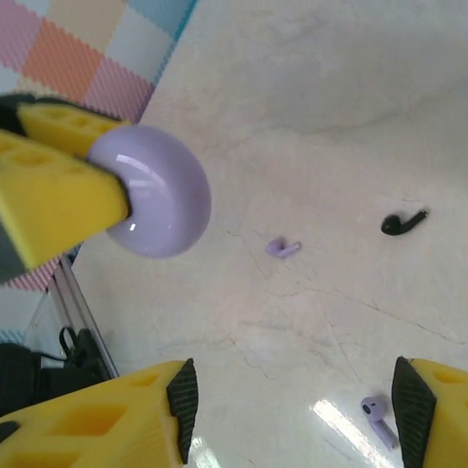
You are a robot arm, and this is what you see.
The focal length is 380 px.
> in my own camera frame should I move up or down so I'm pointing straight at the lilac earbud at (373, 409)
down
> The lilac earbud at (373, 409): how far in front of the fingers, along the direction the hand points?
9.9 centimeters
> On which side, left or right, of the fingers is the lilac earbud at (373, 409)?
right
